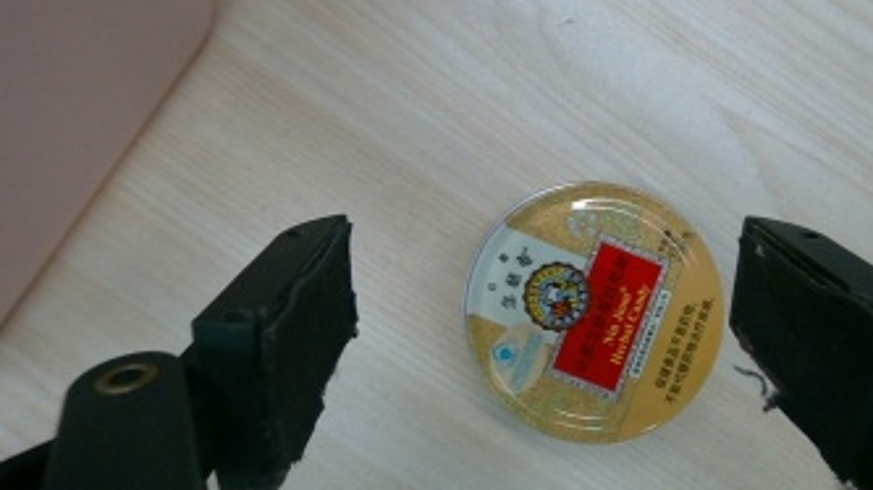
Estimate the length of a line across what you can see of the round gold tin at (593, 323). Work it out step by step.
Physical size ≈ 6.8 cm
Edge pixels: (593, 184), (593, 441)
Size in the image = 441 - 184 = 257 px
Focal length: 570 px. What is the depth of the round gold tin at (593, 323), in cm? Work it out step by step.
Depth = focal length × physical size / size in the image = 570 × 6.8 / 257 = 15.1 cm
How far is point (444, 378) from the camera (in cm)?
17.3
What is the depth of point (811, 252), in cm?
8.2
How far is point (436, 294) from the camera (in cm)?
17.4
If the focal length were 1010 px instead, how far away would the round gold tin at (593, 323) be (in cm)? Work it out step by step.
Depth = focal length × physical size / size in the image = 1010 × 6.8 / 257 = 26.7 cm
